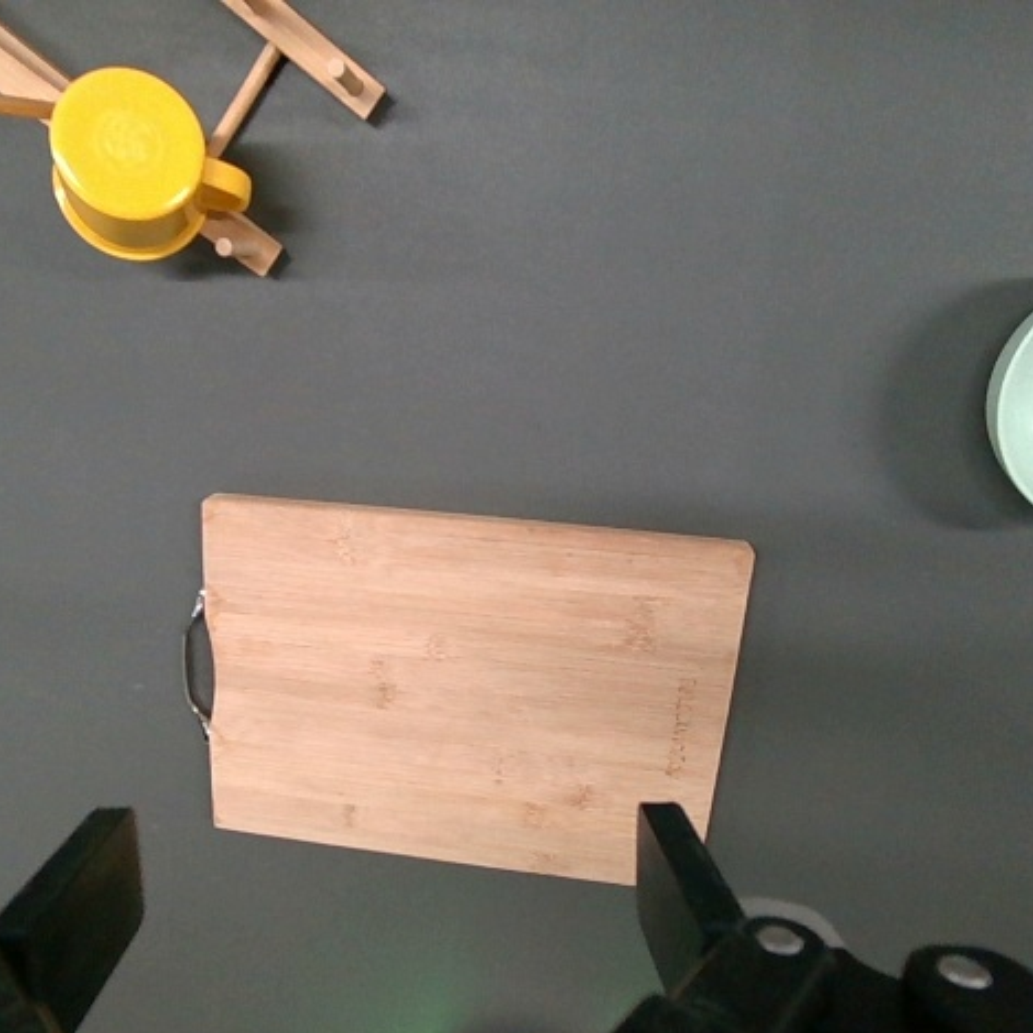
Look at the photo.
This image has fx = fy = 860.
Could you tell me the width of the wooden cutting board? 324 mm.
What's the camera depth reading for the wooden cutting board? 537 mm.
